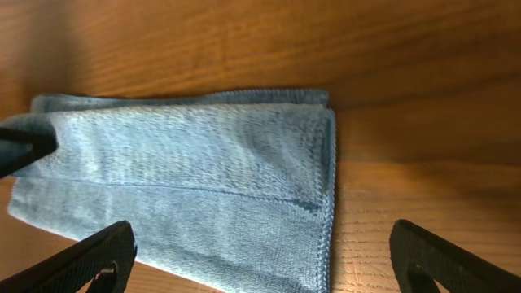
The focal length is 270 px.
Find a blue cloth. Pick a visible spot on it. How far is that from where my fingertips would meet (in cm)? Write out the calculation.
Where the fingertips would meet: at (257, 242), depth ≈ 9.5 cm
Blue cloth: at (207, 167), depth ≈ 16.6 cm
Forward = object depth - fingertip depth = 16.6 - 9.5 = 7.1 cm
Right of the fingertips ≈ -3.2 cm
Down from the fingertips ≈ -2.1 cm
Straight-line distance = sqrt(forward^2 + right^2 + down^2) = sqrt(7.1^2 + (-3.2)^2 + (-2.1)^2) = 8.1 cm
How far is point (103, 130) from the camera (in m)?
0.20
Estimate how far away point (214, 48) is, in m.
0.18
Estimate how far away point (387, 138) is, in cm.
13.3
